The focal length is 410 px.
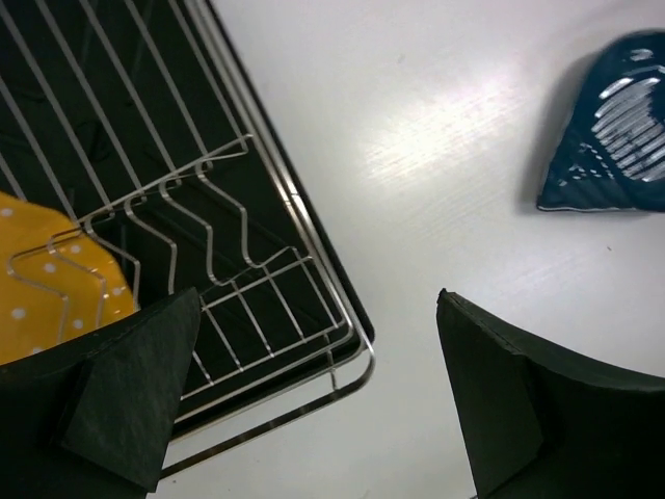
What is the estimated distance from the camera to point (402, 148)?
0.378 m

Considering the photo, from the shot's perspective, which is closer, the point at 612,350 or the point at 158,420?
the point at 158,420

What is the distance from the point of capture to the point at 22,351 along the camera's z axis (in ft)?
0.874

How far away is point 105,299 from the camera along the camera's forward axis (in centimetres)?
32.7

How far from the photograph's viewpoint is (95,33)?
0.338 m

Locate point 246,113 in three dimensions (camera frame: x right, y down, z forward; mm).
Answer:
(-74, -112, 333)

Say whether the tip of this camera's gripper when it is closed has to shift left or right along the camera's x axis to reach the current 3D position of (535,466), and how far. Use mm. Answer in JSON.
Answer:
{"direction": "right", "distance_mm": 45}

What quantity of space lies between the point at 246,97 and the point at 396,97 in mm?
135

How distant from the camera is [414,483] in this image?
42.3 cm

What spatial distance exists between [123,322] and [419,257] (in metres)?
0.313

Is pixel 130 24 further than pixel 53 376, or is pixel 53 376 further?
pixel 130 24

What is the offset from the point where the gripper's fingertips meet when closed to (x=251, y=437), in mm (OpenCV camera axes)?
(-51, 108, 125)

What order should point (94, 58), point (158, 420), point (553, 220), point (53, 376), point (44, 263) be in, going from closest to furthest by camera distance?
point (53, 376) < point (158, 420) < point (44, 263) < point (94, 58) < point (553, 220)

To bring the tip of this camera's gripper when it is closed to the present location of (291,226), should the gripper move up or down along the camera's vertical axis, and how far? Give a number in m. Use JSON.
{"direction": "up", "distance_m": 0.039}

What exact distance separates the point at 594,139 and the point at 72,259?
444 millimetres

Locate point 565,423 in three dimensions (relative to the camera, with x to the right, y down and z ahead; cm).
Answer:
(3.8, 2.9, 6.7)

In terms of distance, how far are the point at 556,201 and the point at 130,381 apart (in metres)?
0.372

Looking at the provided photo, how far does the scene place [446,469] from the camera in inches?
16.61

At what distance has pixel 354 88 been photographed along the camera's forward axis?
1.214 feet

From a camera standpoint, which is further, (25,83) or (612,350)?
(612,350)

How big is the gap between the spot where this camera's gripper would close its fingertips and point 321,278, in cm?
20.7

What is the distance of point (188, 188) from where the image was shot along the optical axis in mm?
358

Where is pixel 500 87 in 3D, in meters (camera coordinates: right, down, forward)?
(0.151, -0.149, 0.372)

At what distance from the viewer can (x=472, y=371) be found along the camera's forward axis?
0.366 ft

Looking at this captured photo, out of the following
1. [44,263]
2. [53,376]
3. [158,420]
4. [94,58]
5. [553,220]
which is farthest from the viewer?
[553,220]

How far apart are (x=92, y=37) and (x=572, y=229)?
1.518 ft

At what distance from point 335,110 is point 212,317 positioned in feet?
0.717
